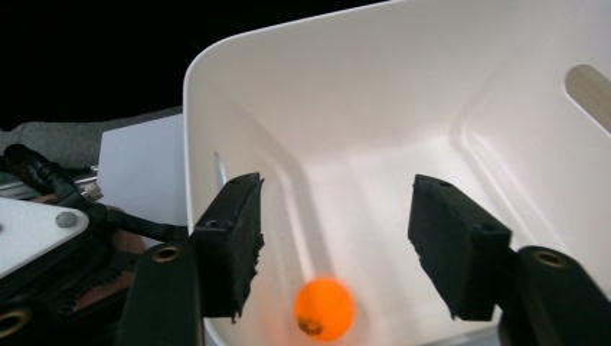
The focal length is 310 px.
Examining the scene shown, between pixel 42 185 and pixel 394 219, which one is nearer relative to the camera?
pixel 42 185

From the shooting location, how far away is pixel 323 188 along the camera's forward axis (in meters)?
0.294

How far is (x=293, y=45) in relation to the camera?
8.18 inches

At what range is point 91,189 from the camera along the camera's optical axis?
0.184 meters

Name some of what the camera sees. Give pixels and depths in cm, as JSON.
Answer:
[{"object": "orange ball", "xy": [323, 307], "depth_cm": 23.4}, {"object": "white bin", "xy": [404, 108], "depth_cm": 28.1}]

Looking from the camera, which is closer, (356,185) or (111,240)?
(111,240)

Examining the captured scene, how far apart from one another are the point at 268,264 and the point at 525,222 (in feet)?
0.713

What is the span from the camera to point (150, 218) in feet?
0.958

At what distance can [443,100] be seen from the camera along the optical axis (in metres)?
0.284

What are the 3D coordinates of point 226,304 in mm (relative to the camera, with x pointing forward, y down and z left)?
(74, 31, 18)

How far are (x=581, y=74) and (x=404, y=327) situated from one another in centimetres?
22.2

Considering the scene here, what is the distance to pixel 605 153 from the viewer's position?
212 mm

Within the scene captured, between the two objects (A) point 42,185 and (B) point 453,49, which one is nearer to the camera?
(A) point 42,185

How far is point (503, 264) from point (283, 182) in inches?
9.19

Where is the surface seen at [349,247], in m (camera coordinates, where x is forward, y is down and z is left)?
(0.263, 0.063, -0.037)

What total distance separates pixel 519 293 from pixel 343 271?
0.651 ft

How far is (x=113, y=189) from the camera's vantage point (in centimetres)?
31.1

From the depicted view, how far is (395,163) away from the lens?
303 mm
